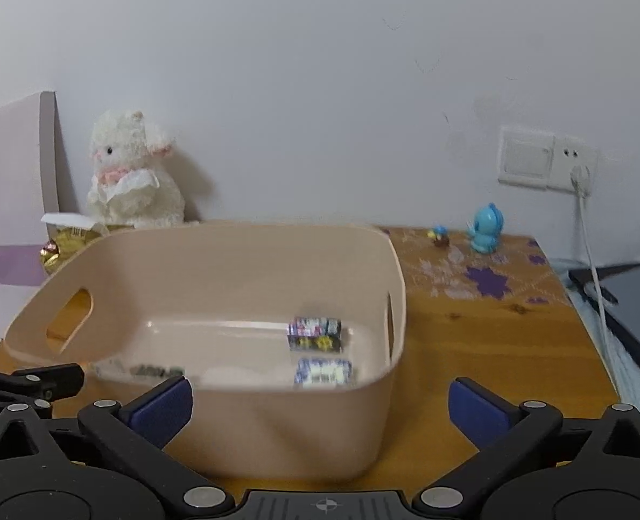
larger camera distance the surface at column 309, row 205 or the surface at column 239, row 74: surface at column 309, row 205
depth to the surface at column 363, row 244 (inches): 14
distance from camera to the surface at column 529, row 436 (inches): 3
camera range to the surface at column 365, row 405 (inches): 8
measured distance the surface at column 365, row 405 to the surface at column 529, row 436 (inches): 5
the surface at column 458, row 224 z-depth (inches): 24
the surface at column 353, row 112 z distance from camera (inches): 22
